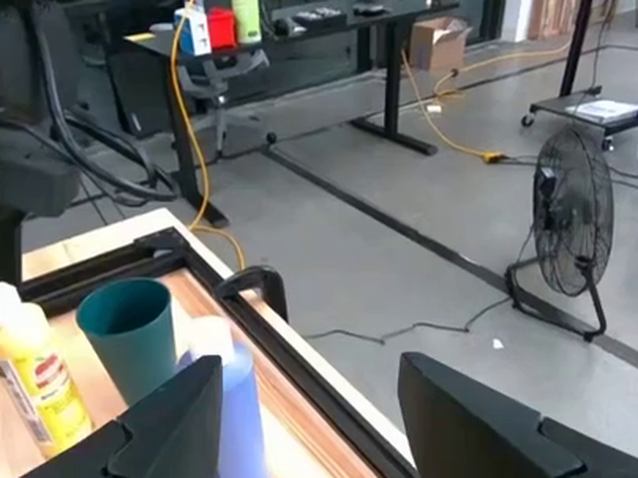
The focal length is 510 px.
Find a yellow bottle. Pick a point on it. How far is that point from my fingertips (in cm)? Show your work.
Where the fingertips would meet: pixel (320, 370), depth ≈ 10.9 cm
Yellow bottle: pixel (27, 360), depth ≈ 38.3 cm
Forward = object depth - fingertip depth = 38.3 - 10.9 = 27.4 cm
Right of the fingertips ≈ -19.3 cm
Down from the fingertips ≈ 3.9 cm
Straight-line distance = √(forward² + right² + down²) = √(27.4² + (-19.3)² + 3.9²) = 33.7 cm
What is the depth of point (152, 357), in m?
0.44
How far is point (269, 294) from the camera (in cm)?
60.1
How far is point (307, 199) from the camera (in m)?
2.67
